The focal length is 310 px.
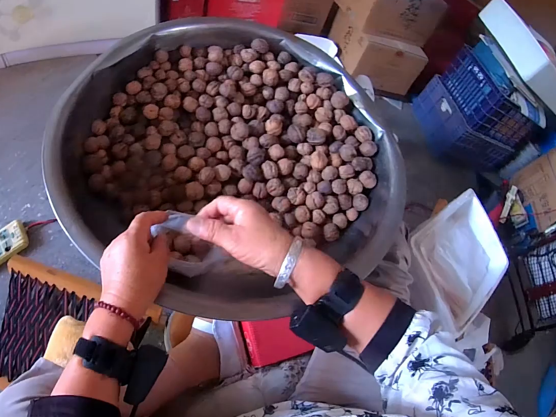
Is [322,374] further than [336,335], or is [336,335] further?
[322,374]

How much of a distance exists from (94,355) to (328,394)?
0.372 m

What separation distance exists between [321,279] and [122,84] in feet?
1.904

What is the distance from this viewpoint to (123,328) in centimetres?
27.3

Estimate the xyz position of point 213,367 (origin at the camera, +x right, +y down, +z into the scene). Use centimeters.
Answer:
(-10.6, 28.0, 49.3)

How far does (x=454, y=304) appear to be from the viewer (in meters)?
0.608

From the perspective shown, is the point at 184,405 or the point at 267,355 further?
the point at 267,355

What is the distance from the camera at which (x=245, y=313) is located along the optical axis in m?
0.388

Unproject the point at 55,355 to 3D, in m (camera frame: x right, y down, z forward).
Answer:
(-0.328, 0.221, 0.344)

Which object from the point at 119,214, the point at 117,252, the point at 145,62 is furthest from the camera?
the point at 145,62

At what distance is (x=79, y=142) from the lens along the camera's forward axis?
499mm

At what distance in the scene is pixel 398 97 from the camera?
1.489 m

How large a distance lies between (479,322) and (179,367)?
75.3cm

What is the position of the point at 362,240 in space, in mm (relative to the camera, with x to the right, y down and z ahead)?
(159, 55, 570)

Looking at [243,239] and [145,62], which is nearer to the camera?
[243,239]

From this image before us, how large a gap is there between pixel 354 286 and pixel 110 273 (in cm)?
27.5

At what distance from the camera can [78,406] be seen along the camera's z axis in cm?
21.4

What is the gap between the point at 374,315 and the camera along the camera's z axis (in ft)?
1.103

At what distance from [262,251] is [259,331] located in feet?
0.824

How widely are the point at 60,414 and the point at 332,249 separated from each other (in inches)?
20.50

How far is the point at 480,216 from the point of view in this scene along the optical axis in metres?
0.723

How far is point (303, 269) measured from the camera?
0.332m

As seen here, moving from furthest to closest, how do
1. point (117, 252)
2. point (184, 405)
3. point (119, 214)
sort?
point (119, 214), point (184, 405), point (117, 252)
